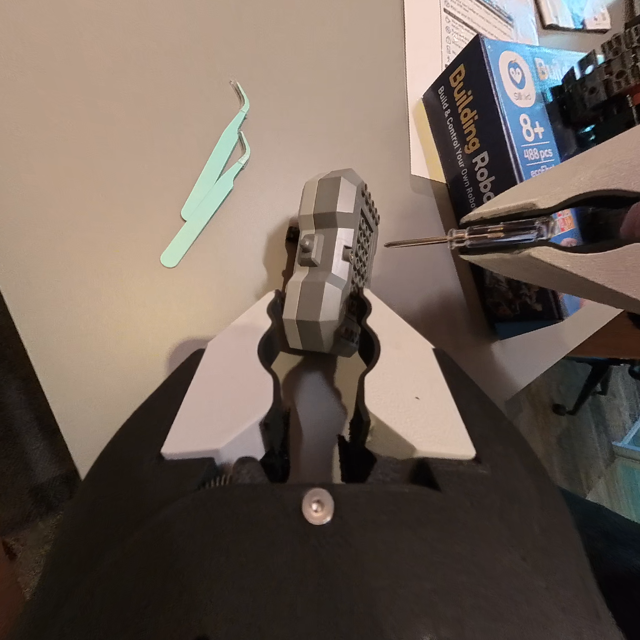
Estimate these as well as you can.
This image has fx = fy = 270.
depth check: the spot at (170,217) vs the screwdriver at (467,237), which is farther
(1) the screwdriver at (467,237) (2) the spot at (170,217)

(2)

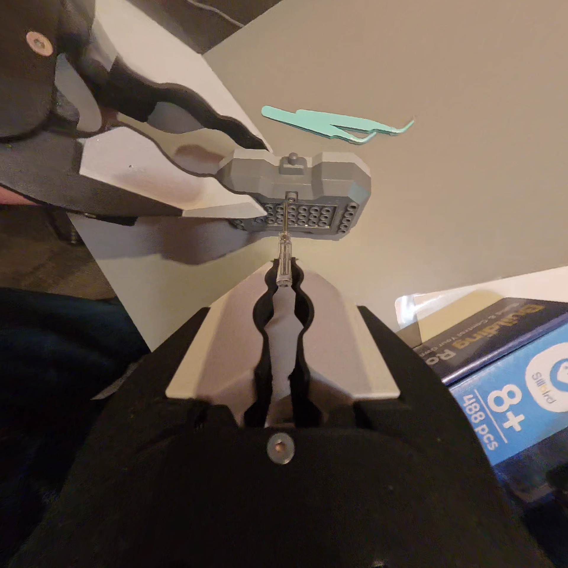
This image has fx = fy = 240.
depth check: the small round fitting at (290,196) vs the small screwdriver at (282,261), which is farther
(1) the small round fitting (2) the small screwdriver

(1)

